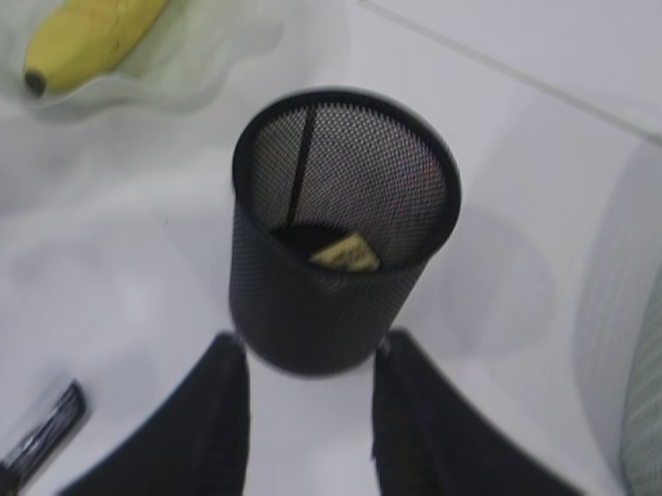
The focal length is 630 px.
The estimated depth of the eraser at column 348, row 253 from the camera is 12.1 inches.
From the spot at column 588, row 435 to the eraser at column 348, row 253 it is 5.4 inches.
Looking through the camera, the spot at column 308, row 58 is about 15.8 inches away.
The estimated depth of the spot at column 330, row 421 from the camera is 11.1 inches.
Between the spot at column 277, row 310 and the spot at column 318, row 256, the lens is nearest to the spot at column 277, row 310.
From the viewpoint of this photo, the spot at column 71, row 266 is 11.9 inches away.
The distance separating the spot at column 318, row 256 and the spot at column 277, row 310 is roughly 2.8 inches.
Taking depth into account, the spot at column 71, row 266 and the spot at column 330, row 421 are 5.6 inches apart.
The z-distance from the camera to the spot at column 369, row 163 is 10.8 inches.
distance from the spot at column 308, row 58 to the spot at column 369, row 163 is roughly 6.1 inches
